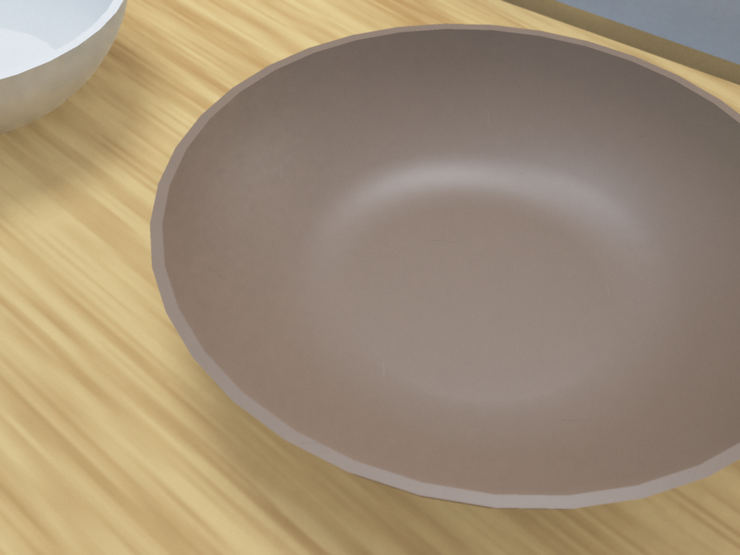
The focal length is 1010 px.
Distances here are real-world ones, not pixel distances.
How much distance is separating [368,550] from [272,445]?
0.036 m

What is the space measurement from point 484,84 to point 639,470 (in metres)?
0.142

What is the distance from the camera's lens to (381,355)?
26.3cm

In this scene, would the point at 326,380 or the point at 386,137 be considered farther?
the point at 386,137

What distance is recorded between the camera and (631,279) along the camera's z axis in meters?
0.285

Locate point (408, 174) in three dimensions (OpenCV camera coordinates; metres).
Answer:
(0.012, -0.031, 0.310)

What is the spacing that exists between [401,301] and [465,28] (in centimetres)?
9.4

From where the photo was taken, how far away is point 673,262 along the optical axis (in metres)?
0.284

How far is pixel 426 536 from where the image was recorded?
0.232m

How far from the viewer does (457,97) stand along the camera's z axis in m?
0.316

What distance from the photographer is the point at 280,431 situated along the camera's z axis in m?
0.208

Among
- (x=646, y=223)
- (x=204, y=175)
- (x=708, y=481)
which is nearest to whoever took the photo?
(x=708, y=481)

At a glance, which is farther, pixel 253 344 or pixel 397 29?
pixel 397 29

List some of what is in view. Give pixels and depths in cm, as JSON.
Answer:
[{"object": "bowl", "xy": [467, 264], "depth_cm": 28.7}]

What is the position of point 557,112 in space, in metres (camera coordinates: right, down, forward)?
(0.058, -0.051, 0.313)

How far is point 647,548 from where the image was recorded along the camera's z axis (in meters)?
0.232

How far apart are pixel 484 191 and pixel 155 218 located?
107 millimetres

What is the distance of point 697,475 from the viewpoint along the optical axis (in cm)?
20.4
